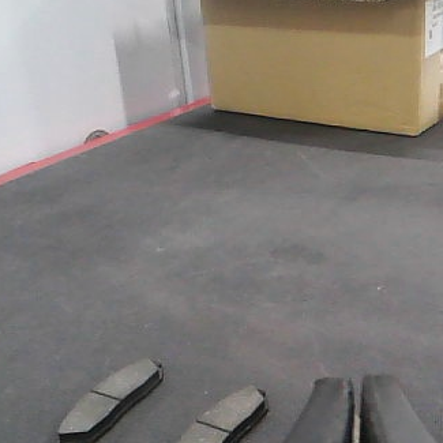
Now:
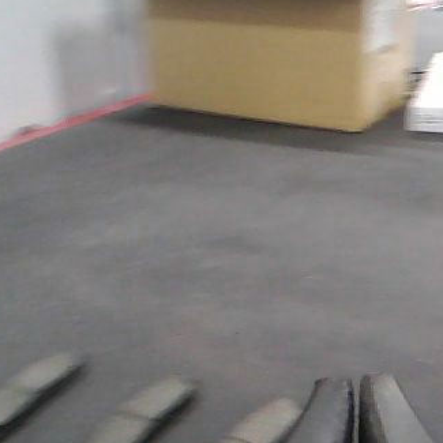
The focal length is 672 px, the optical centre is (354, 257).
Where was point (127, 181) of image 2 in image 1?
[193, 188]
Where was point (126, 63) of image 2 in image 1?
[187, 67]
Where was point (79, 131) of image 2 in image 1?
[145, 136]
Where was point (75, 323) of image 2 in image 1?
[152, 331]
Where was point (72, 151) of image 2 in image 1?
[140, 157]
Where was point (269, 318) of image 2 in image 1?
[335, 328]
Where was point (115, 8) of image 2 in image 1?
[173, 15]
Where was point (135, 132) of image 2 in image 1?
[198, 137]
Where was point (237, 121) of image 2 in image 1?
[296, 125]
